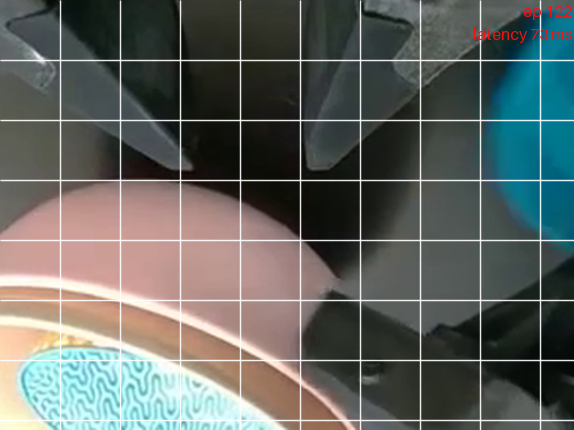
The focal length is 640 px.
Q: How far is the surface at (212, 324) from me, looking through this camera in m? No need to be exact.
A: Approximately 0.20 metres.
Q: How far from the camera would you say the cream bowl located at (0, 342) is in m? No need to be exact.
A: I'd say 0.28 metres.
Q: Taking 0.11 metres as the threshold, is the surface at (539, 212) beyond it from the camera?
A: Yes.
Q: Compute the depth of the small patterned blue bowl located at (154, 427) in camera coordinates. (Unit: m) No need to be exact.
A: Roughly 0.31 metres.
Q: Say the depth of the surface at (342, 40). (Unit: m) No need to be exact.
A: 0.07 metres.
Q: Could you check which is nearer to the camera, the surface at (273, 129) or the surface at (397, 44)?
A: Pretty sure it's the surface at (397, 44).
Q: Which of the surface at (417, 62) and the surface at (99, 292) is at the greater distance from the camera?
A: It's the surface at (99, 292).
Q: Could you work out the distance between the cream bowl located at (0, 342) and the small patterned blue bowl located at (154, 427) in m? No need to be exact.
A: Just about 0.08 metres.
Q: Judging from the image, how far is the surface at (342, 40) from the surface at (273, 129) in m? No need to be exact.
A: Around 0.19 metres, point to point.
